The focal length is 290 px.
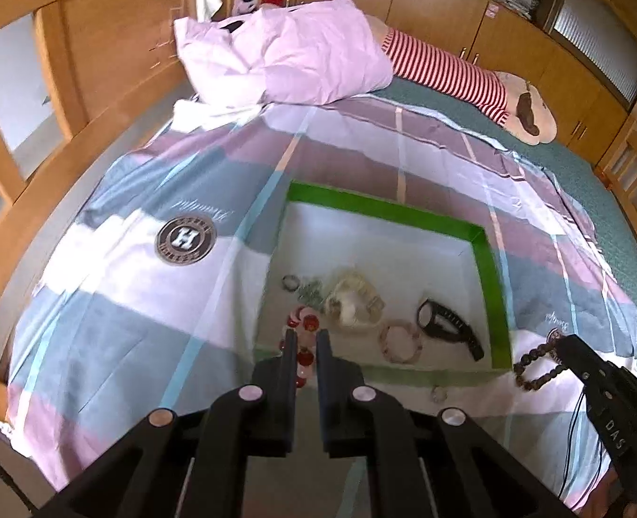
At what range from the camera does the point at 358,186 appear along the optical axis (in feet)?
1.521

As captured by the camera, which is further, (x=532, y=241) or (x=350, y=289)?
(x=532, y=241)

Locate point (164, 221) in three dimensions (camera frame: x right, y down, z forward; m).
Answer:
(-0.211, -0.053, 0.358)

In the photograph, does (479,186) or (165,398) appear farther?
(479,186)

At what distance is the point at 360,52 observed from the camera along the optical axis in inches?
23.41

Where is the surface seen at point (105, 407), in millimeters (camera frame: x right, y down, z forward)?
(-221, 156, 213)

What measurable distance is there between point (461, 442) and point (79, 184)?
1.747ft

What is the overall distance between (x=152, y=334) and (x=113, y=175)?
286 millimetres

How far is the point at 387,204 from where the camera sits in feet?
1.155

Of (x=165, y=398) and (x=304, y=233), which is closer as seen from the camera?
(x=165, y=398)

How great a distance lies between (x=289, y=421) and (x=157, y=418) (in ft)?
0.121

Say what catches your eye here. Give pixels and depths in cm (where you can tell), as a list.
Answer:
- small ring (438, 394)
- pink bracelet (401, 341)
- black watch (446, 327): 33.6 cm
- green box (488, 285): 33.0 cm

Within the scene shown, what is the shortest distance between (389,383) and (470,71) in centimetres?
108.8

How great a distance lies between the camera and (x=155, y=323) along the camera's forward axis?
0.923 feet

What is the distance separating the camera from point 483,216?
1.609 feet

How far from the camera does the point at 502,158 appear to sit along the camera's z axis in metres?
0.646

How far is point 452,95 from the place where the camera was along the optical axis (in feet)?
2.853

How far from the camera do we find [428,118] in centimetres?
67.8
